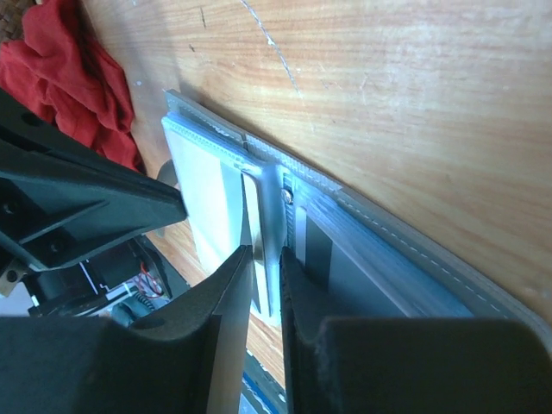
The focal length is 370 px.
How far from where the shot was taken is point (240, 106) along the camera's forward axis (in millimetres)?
132

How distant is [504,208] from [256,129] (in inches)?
3.29

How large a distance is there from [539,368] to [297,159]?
91 mm

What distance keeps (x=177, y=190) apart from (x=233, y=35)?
0.09 m

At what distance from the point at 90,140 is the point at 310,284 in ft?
0.92

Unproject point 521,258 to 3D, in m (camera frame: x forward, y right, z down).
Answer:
(0.071, 0.047, 0.010)

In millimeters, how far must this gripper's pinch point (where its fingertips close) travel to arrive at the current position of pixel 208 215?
37

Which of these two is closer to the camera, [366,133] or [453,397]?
[453,397]

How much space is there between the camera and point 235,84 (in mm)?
128

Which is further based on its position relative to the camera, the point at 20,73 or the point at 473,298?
the point at 20,73

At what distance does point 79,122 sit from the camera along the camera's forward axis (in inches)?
11.85

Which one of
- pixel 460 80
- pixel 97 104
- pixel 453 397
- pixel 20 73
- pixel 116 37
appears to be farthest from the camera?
pixel 20 73

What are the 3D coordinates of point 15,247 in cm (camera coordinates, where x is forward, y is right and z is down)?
(18.1, -12.7, 2.0)

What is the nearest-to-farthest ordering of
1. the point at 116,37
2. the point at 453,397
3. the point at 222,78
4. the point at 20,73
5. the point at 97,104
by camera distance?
1. the point at 453,397
2. the point at 222,78
3. the point at 116,37
4. the point at 97,104
5. the point at 20,73

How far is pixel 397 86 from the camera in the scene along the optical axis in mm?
76

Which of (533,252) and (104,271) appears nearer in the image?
(533,252)

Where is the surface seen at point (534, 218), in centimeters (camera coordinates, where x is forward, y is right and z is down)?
(6.5, 4.6, 0.2)

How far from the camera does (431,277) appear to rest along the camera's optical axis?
89mm

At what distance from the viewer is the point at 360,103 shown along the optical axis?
0.09 metres

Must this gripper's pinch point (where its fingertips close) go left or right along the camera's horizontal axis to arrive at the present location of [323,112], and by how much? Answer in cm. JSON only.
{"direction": "right", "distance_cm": 1.8}

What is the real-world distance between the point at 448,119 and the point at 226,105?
0.09 metres

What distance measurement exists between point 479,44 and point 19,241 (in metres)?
0.20

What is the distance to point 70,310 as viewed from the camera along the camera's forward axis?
0.46 metres

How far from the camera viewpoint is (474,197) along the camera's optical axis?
0.07 metres

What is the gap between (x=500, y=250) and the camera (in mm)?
74

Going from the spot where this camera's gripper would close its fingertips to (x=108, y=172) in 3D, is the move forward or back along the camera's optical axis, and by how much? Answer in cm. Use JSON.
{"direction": "forward", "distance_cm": 2.6}

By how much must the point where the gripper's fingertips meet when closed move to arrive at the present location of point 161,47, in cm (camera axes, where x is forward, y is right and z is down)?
(1.6, -4.6, -9.0)
